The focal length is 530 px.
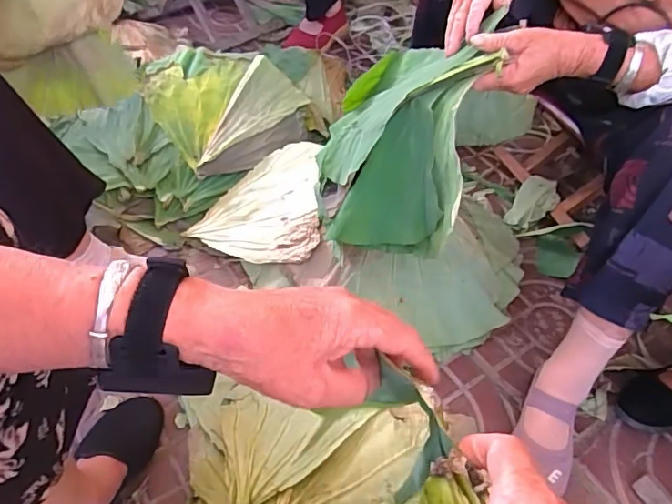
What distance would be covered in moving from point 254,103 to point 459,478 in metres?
0.89

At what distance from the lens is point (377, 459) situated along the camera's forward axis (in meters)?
0.62

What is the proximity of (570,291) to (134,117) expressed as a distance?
851 mm

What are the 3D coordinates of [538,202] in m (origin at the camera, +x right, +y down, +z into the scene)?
(0.405, -0.099, 1.055)

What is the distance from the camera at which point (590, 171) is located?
113.5cm

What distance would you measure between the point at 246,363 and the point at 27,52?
0.76 meters

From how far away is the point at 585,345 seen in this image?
0.70 m

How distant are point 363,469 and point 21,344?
438 millimetres

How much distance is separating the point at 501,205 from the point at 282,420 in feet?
2.19

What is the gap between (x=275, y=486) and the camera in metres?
0.55

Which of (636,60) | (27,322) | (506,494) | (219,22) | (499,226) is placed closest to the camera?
(506,494)

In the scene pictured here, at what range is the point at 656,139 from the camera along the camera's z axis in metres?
0.59

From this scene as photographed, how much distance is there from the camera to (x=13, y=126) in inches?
24.94

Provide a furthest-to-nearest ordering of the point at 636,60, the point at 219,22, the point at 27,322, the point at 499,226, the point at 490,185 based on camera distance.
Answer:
the point at 219,22 → the point at 490,185 → the point at 499,226 → the point at 636,60 → the point at 27,322

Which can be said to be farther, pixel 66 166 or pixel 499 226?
pixel 499 226

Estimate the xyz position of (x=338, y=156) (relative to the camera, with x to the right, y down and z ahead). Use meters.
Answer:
(0.003, -0.137, 0.758)

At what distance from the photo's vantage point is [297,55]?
121.5cm

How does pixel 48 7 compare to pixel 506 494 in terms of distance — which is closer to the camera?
pixel 506 494

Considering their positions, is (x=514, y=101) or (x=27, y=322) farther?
(x=514, y=101)

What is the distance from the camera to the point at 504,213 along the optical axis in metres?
1.07

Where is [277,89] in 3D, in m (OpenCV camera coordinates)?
(-0.118, -0.327, 1.062)

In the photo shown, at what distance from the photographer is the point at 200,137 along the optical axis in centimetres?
100.0

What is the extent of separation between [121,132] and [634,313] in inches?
36.21
